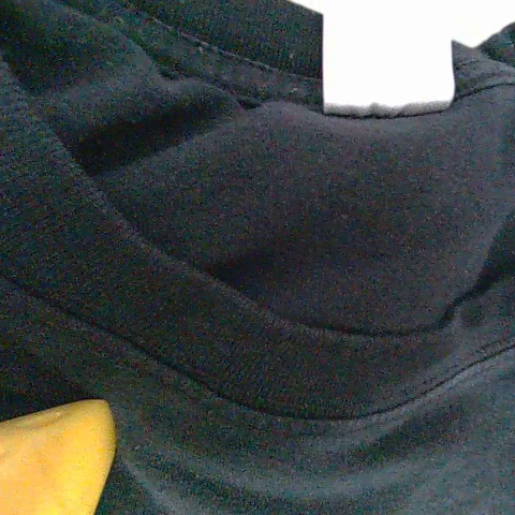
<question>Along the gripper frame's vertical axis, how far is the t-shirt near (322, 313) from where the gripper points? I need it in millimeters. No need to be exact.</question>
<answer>up 23 millimeters</answer>
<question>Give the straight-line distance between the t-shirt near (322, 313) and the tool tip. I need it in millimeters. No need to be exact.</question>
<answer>24 millimeters</answer>
